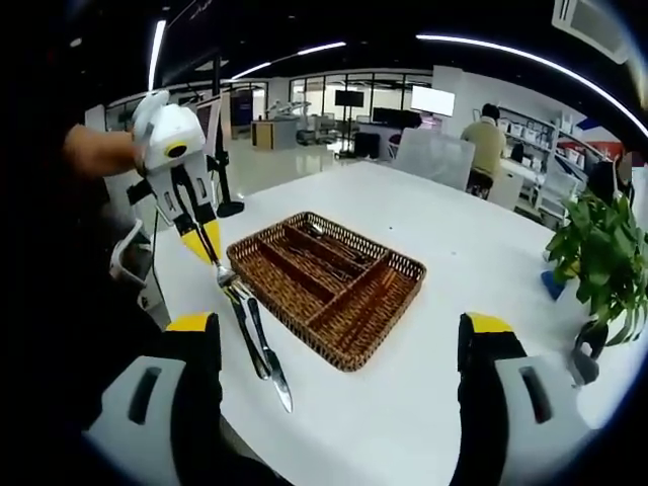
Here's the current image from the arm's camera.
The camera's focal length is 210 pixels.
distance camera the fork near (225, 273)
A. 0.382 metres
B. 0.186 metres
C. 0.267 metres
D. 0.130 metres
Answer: B
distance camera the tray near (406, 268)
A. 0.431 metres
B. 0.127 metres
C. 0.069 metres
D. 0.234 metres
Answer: A
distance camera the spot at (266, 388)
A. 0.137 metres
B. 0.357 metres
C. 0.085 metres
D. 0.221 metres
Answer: D
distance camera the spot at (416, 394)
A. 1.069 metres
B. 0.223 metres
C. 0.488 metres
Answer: B
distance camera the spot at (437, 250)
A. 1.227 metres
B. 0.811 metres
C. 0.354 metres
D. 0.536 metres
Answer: D
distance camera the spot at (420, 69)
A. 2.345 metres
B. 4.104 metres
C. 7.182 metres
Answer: B
